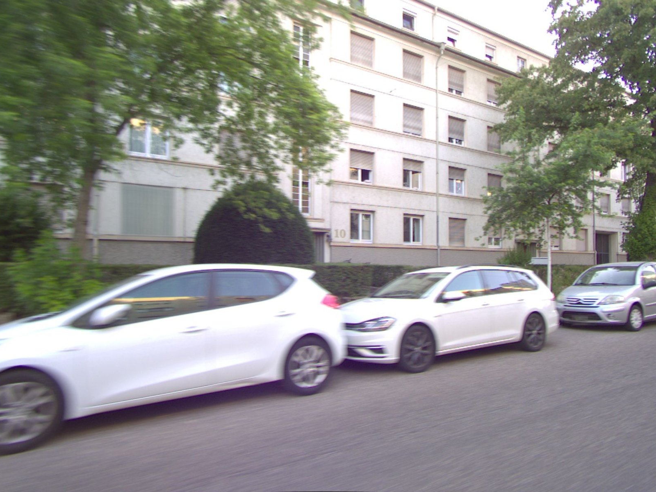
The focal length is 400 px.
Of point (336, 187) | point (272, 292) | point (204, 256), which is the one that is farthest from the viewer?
point (336, 187)

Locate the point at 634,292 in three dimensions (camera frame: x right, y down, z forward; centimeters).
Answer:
(693, 101, 914)

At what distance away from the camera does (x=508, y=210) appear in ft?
50.2

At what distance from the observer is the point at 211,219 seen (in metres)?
12.2

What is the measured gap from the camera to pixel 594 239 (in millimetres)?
36031

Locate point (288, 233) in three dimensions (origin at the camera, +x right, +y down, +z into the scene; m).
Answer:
(-1.21, -0.37, 12.15)

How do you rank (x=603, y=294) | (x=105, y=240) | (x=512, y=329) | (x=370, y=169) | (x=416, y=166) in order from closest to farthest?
(x=512, y=329) < (x=603, y=294) < (x=105, y=240) < (x=370, y=169) < (x=416, y=166)

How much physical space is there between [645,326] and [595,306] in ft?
4.01

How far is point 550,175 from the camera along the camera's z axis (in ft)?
47.8

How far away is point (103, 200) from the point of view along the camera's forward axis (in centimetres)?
1516

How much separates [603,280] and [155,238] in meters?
14.9

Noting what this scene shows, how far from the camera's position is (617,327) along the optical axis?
29.4ft

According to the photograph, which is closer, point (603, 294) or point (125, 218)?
point (603, 294)

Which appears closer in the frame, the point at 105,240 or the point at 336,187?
the point at 105,240

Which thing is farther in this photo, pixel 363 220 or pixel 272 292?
pixel 363 220

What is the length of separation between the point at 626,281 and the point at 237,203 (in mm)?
9402

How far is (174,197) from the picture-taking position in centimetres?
1646

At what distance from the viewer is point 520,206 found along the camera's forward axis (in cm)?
1544

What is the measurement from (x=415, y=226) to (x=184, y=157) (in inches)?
533

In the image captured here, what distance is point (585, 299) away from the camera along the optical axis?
9.19 metres

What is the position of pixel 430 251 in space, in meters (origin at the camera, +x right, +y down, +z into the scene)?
(5.99, 0.32, 23.71)

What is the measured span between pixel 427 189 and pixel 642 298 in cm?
1509

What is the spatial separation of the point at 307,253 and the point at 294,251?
0.66 m
